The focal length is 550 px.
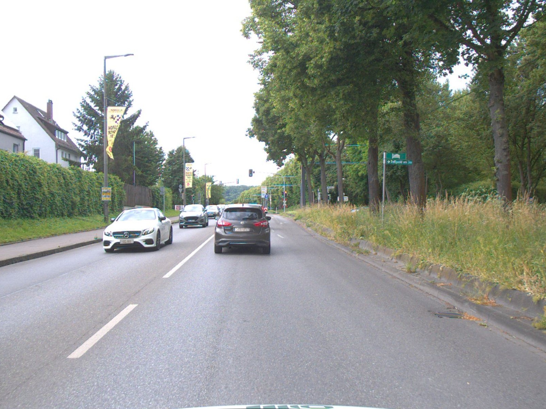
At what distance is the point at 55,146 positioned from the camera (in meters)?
65.2

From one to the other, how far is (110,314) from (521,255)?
6.34m

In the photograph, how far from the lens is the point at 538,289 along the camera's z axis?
7.44 meters

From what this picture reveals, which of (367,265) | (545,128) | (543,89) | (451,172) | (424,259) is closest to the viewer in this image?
(424,259)

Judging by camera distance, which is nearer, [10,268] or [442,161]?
[10,268]

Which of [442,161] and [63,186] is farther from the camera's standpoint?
[442,161]

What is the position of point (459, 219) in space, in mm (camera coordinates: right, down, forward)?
(4441, 333, 13215)

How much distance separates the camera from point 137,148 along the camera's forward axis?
7101 cm

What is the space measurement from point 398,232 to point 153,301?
23.4 feet

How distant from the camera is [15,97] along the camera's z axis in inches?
2554

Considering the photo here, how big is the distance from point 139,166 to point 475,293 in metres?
54.7

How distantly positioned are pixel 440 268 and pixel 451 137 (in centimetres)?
4298

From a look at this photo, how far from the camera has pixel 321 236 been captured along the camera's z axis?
25853 mm

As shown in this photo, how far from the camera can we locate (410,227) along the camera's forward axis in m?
13.6

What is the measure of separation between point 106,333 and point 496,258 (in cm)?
631

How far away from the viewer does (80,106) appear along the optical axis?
58089 mm

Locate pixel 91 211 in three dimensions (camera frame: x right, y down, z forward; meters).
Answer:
(-12.70, 0.44, 38.31)

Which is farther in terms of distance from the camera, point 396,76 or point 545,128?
point 545,128

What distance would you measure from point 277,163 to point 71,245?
32.9 metres

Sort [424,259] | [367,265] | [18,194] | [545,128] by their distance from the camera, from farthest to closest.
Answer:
1. [545,128]
2. [18,194]
3. [367,265]
4. [424,259]

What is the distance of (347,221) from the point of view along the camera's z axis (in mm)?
20698

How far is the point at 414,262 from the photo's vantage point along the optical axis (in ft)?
41.4

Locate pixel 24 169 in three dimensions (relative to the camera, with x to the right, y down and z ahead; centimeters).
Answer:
(-1247, -170, 2742)
